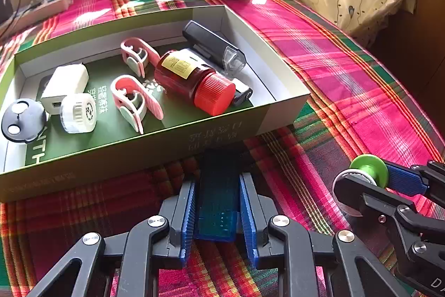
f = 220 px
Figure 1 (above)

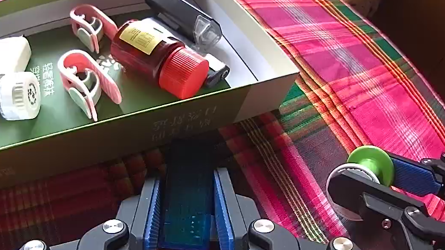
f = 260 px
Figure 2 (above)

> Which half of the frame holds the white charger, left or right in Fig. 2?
Left
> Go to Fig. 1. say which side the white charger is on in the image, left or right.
Left
